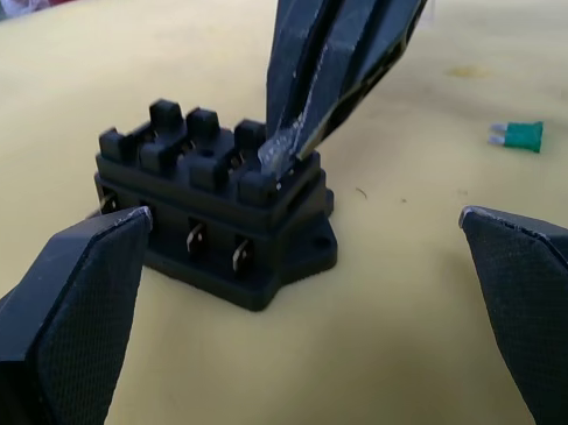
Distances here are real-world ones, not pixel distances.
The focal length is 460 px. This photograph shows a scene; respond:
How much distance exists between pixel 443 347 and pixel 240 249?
0.183 feet

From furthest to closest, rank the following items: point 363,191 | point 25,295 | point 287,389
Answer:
1. point 363,191
2. point 287,389
3. point 25,295

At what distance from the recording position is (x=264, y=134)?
0.13 meters

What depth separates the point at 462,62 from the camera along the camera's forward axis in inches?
10.02

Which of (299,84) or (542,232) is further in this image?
(299,84)

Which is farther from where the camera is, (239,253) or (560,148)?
(560,148)

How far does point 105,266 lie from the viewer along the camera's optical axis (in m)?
0.08

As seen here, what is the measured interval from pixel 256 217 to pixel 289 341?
34 mm

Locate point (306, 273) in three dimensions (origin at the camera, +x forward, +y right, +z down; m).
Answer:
(0.136, 0.006, 0.017)

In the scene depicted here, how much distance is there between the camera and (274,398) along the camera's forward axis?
10.8 centimetres

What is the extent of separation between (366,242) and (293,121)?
0.05m

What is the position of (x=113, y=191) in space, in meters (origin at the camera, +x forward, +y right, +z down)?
(0.132, -0.050, -0.006)

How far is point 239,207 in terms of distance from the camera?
12.0 centimetres

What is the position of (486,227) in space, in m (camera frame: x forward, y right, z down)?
(0.097, 0.042, 0.003)

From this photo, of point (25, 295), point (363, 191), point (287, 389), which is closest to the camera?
point (25, 295)

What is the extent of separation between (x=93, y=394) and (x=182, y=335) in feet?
0.18

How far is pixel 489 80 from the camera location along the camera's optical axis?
234 mm

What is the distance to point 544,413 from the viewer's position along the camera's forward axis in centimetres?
7.8

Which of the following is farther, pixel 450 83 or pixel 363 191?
pixel 450 83

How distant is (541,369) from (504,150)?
12.7 cm

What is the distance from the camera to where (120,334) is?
0.08 meters

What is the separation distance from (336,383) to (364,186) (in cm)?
7.9

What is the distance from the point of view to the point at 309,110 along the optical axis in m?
0.12
